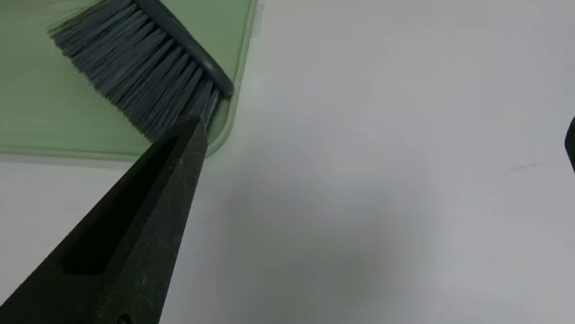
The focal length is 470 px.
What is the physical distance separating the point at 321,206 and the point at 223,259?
0.070 meters

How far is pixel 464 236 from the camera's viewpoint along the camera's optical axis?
28.4 cm

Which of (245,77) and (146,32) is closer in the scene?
(146,32)

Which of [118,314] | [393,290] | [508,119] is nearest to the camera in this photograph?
[118,314]

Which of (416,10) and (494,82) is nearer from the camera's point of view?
(494,82)

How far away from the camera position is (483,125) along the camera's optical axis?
307mm

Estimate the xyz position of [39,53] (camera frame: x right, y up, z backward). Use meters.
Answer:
(-0.188, 0.084, -0.381)

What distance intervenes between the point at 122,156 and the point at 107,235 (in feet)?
0.859

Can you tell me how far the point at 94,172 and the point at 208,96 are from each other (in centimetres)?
10.1

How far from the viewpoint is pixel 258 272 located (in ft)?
0.977

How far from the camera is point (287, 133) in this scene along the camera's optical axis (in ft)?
1.076

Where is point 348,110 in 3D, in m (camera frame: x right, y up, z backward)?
(0.044, 0.036, -0.327)

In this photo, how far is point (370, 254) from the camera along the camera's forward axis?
290mm

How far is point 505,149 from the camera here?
29.9 cm

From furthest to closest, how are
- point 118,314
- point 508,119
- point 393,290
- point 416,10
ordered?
point 416,10 → point 508,119 → point 393,290 → point 118,314

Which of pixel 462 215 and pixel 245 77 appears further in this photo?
pixel 245 77

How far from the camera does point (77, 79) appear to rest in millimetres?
367

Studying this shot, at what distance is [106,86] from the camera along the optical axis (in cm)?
29.7

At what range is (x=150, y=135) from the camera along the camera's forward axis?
288 millimetres

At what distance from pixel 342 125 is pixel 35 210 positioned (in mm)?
215

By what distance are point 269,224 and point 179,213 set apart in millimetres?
205

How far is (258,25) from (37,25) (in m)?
0.176

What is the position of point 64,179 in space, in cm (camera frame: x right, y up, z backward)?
(-15.1, -1.2, -34.2)
